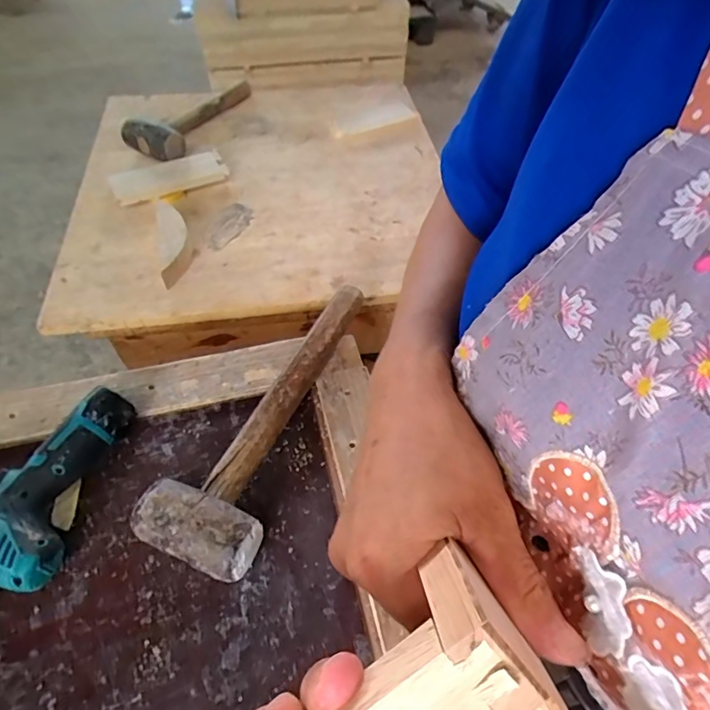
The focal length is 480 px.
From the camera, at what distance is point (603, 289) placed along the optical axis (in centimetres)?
16.9

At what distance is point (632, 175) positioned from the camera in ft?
0.55

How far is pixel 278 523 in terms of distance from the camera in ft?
1.49

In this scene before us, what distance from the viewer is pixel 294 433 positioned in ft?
1.66

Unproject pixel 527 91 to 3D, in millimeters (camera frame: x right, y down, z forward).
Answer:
(90, -137, 250)

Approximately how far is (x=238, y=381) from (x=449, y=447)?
379 mm

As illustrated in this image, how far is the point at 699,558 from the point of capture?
142 mm

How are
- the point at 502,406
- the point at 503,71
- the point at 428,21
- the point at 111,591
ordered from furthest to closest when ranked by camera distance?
the point at 428,21 → the point at 111,591 → the point at 503,71 → the point at 502,406

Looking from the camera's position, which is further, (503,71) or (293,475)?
(293,475)

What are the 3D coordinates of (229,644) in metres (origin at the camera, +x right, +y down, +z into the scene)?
(-0.103, 0.237, 0.393)

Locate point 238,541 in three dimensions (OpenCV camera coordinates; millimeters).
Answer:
(-95, 152, 391)

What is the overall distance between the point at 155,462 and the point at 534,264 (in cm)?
43.0

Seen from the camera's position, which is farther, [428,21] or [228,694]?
[428,21]

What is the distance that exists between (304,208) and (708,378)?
699mm

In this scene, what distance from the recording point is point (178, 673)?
381mm

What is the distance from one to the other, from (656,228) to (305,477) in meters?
0.39

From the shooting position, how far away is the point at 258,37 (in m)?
1.26

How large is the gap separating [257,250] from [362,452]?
1.882 ft

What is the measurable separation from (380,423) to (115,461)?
0.38 metres

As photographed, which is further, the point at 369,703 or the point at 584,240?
the point at 584,240

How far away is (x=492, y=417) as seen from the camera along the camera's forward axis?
205 millimetres

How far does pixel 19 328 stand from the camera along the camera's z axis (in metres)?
1.43

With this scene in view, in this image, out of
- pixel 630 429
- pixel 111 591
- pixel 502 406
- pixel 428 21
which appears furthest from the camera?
pixel 428 21
